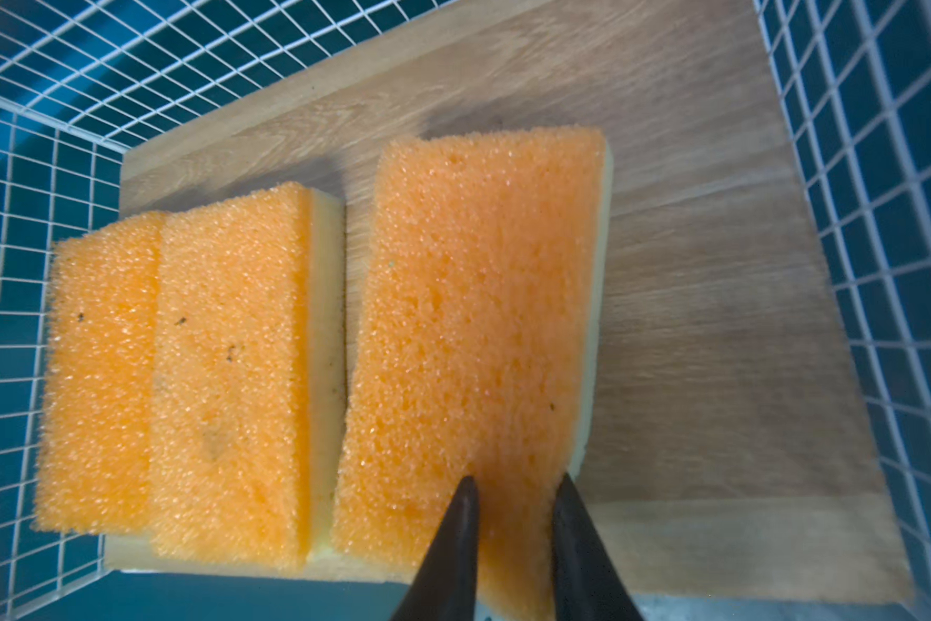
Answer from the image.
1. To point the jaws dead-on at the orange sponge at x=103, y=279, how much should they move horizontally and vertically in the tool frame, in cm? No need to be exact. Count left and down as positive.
+17, -3
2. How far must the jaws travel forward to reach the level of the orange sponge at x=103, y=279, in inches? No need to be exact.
3
